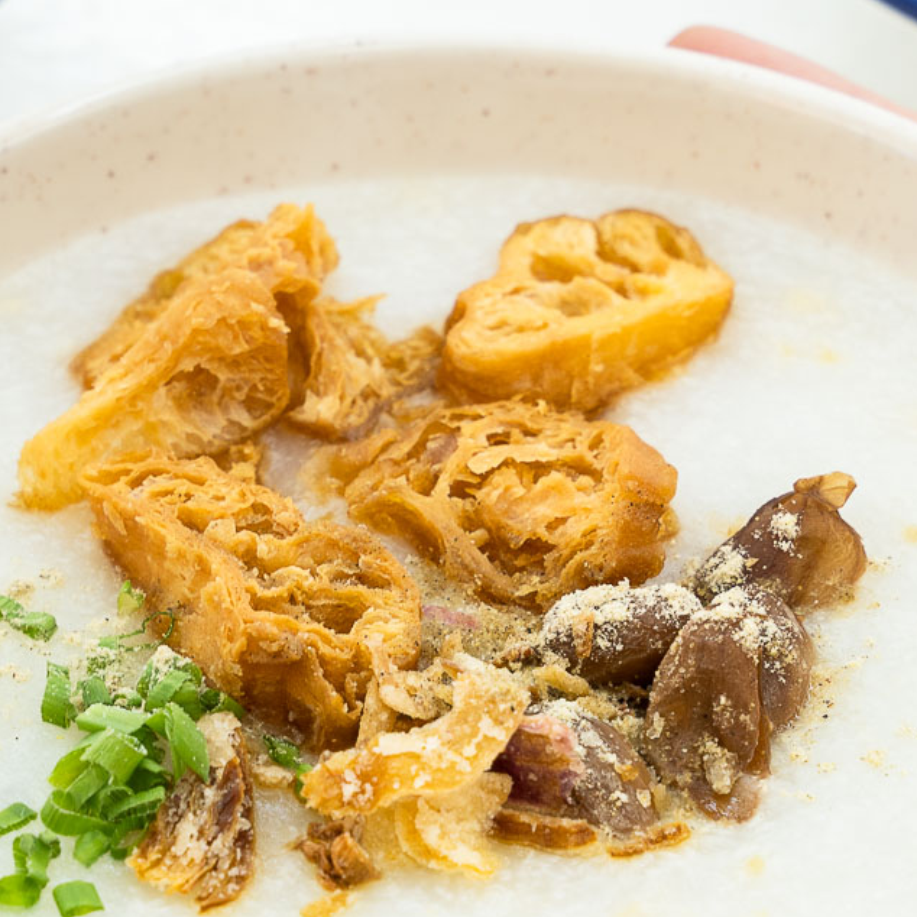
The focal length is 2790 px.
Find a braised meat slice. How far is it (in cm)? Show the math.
Position in the image: (726, 696)
Endpoints: (692, 796), (767, 590)
Apparent size = √((767 − 692)² + (796 − 590)²) = 219 px
Real size ≈ 2.2 cm
Depth = focal length × real size ÷ apparent size = 2790 × 2.2 ÷ 219 = 28.0 cm
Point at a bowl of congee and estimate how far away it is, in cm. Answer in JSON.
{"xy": [476, 577], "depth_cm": 30.6}
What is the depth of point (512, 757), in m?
0.280
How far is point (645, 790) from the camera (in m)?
0.283
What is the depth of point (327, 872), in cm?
27.7
